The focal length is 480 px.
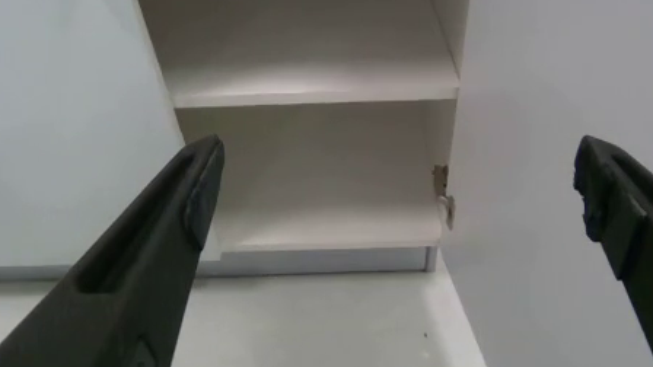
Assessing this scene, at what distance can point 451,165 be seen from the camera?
0.661 meters

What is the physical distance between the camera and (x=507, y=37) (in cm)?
43.2

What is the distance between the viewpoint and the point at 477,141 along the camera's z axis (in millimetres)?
547

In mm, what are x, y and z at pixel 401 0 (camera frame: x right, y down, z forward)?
(125, -305, 771)

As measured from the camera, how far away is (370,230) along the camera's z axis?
0.767m

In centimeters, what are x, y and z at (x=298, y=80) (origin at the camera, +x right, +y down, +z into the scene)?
(-3.6, -13.3, 61.8)

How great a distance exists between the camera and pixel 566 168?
14.18 inches

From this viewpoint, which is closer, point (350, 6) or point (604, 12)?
point (604, 12)

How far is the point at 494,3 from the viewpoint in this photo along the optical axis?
0.451 metres

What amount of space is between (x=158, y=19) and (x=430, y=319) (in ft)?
2.184

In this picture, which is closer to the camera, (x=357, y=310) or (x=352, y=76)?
(x=352, y=76)

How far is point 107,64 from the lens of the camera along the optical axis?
0.569 meters

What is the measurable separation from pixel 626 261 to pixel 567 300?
336 mm

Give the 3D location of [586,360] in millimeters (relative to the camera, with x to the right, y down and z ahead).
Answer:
(210, 143, 370)

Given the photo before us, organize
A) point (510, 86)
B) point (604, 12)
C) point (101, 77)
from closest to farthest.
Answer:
1. point (604, 12)
2. point (510, 86)
3. point (101, 77)

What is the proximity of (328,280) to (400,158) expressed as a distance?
10.00 inches

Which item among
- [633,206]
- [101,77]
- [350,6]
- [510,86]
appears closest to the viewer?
[633,206]

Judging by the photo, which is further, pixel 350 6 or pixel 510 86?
pixel 350 6

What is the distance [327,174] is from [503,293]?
0.404 metres

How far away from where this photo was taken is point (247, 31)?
0.734 metres

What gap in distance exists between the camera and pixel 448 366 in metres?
0.732

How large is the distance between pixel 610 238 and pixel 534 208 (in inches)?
13.65

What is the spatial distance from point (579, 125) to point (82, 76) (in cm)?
54.3
